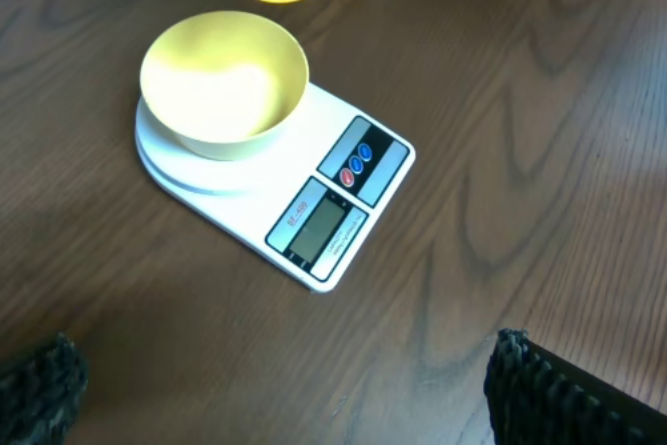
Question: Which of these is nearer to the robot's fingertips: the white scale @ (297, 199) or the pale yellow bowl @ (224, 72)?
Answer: The white scale

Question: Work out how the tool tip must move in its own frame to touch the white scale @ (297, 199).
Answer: 0.2 inches right / 2.8 inches down / 9.3 inches forward

